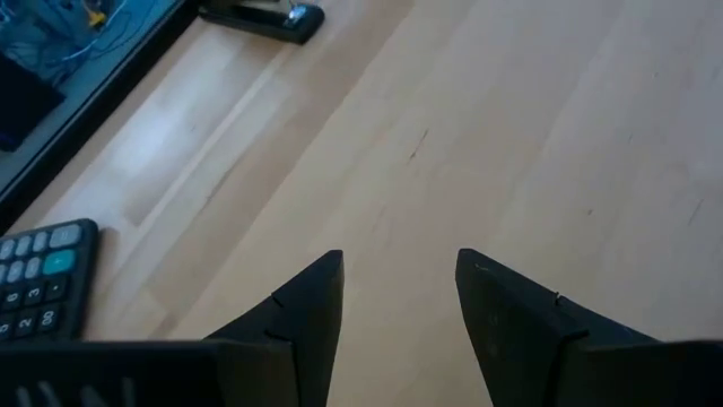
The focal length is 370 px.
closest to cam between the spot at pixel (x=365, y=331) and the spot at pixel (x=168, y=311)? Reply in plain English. In the comparison between the spot at pixel (x=365, y=331) and the spot at pixel (x=168, y=311), the closer to the camera is the spot at pixel (x=365, y=331).
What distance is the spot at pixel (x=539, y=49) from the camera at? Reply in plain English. The spot at pixel (x=539, y=49) sits 0.243 m from the camera.
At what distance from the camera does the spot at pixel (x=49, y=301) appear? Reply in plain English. Relative to the camera, the spot at pixel (x=49, y=301) sits at a depth of 0.254 m.
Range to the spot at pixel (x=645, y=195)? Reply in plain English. The spot at pixel (x=645, y=195) appears at a camera distance of 0.185 m.
